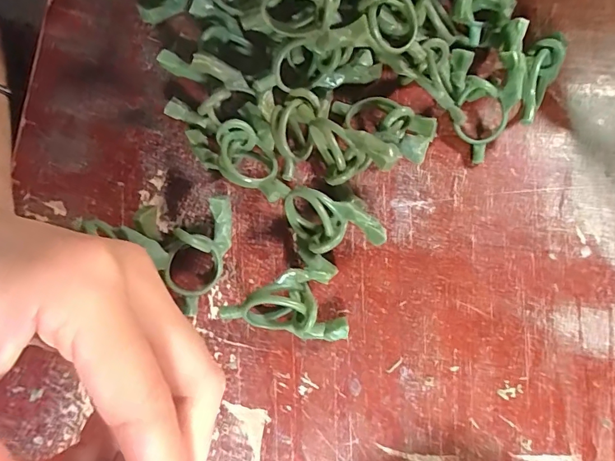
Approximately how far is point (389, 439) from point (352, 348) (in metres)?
0.039

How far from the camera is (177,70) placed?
187mm

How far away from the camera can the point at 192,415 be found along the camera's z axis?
12.6 cm

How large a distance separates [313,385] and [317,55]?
0.140 metres

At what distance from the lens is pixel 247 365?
7.14 inches

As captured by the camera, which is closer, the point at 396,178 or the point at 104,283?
the point at 104,283

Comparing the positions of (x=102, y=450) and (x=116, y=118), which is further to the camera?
(x=116, y=118)

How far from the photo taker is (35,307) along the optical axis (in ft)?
0.355

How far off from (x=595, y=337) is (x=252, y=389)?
150mm

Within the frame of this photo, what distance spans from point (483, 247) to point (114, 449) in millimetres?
158

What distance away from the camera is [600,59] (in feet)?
0.648

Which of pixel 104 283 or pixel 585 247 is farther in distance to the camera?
pixel 585 247

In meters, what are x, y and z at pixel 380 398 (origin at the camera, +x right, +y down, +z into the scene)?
(0.031, 0.071, 0.177)

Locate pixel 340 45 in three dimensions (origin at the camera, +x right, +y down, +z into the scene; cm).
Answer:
(1.3, -7.3, 16.4)

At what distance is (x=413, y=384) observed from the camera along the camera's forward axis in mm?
178

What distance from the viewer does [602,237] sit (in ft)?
0.603

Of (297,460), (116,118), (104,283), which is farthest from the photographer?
(116,118)

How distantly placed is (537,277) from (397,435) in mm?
92

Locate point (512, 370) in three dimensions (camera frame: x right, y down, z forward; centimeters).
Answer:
(8.8, 6.0, 17.7)

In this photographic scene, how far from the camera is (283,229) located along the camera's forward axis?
189mm

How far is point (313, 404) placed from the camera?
178mm

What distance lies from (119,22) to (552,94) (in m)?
0.209

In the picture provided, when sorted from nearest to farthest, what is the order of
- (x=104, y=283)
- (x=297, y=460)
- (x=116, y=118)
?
(x=104, y=283) → (x=297, y=460) → (x=116, y=118)
